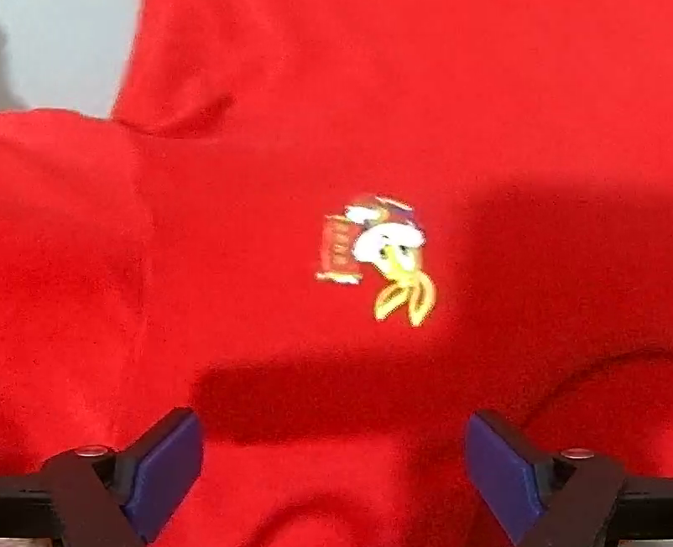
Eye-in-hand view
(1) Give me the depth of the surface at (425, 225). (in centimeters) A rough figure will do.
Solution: 22 cm
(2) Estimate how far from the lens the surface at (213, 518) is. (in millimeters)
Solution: 166 mm
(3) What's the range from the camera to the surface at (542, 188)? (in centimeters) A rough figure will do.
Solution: 25 cm
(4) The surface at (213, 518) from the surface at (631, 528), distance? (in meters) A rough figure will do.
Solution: 0.12 m
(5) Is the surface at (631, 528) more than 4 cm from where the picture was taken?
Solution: Yes
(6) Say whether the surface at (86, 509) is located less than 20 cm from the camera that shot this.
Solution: Yes
